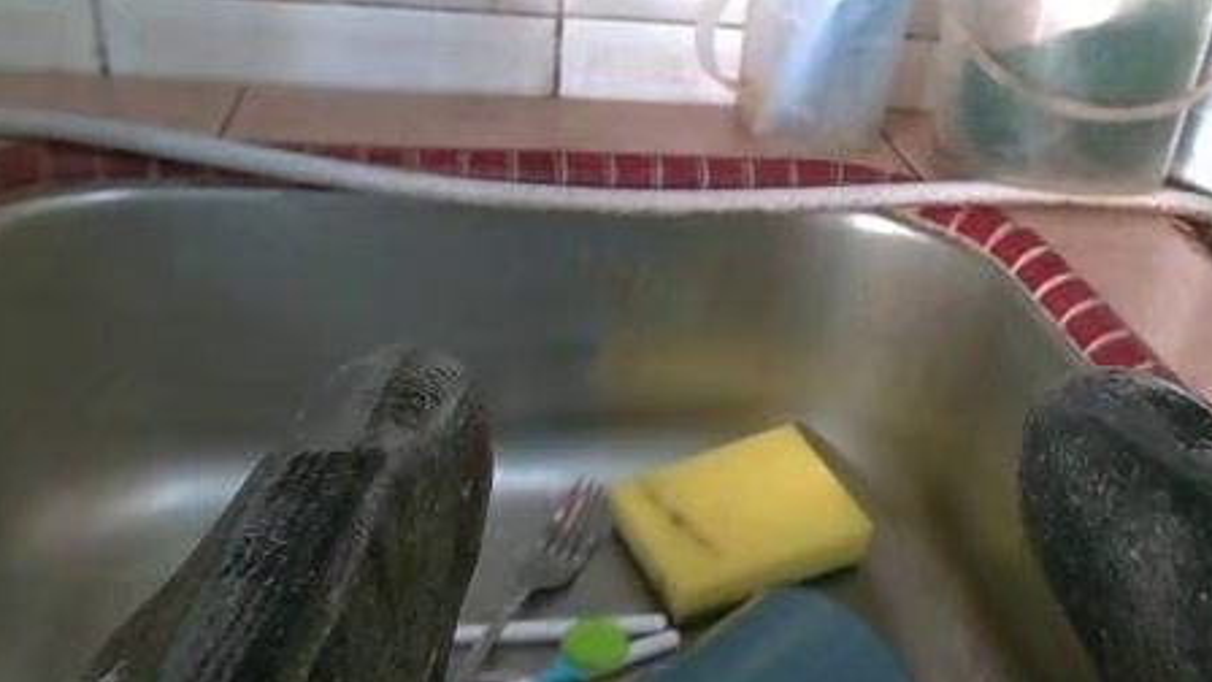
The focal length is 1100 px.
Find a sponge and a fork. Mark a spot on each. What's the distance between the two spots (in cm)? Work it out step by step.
Sponge: at (726, 523), depth ≈ 44.5 cm
Fork: at (577, 526), depth ≈ 46.1 cm
Offset across the image ≈ 6.2 cm
Depth offset = 46.1 − 44.5 = 1.6 cm
Straight-line distance = √(offset across the image² + depth offset²) = √(6.2² + 1.6²) = 6.4 cm
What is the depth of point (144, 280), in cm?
39.5
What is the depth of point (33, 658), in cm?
37.2
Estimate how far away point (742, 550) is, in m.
0.43
